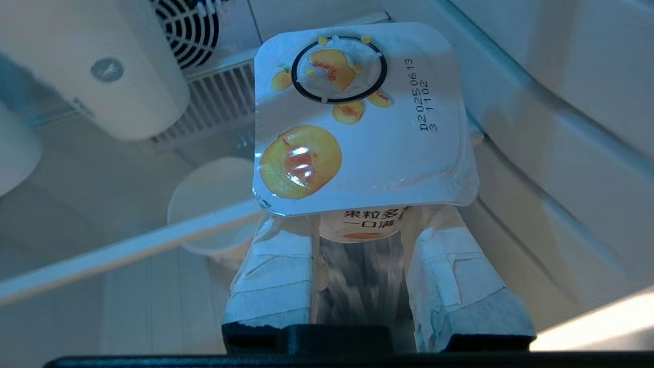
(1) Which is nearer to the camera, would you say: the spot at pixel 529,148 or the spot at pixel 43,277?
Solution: spot at pixel 529,148
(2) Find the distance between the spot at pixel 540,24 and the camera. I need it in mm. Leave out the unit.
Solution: 97
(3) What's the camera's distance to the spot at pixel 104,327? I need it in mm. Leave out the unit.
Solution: 277
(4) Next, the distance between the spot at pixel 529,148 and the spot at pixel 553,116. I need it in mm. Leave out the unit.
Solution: 18
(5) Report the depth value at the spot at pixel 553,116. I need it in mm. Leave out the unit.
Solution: 106
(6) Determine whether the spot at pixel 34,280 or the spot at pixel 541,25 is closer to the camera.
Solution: spot at pixel 541,25
